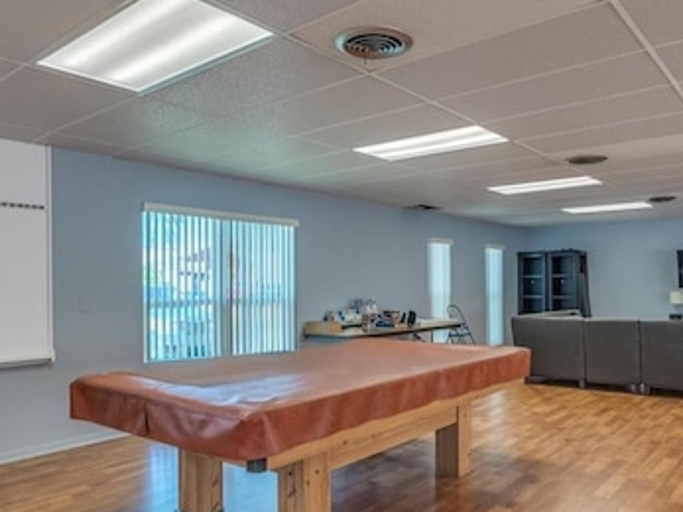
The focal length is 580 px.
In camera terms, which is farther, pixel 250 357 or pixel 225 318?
pixel 225 318

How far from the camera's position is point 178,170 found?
17.4 ft

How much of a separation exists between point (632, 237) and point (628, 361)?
13.3 ft

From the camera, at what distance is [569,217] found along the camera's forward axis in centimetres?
914

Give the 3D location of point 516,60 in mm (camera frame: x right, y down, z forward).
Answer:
(817, -908, 2706)

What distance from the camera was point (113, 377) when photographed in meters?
3.00

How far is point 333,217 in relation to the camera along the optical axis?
6.84 m

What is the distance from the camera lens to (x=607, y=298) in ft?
32.8

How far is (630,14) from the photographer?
88.1 inches

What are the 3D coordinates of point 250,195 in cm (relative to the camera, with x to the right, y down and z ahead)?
(-90, -60, 591)

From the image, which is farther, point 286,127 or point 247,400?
point 286,127

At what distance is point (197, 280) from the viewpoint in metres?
5.47

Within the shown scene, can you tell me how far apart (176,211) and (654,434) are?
4.51 m

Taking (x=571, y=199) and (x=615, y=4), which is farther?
(x=571, y=199)

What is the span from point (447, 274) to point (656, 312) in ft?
12.3

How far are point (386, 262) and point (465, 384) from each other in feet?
13.9

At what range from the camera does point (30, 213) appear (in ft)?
14.5

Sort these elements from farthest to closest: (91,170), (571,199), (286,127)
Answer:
(571,199) → (91,170) → (286,127)

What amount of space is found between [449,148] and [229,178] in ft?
7.39

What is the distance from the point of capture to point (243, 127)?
3885 mm

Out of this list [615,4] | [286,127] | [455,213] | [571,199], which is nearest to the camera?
[615,4]

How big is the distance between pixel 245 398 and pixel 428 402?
1086 mm

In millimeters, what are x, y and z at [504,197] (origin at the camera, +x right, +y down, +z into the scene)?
(1982, -697, 6995)
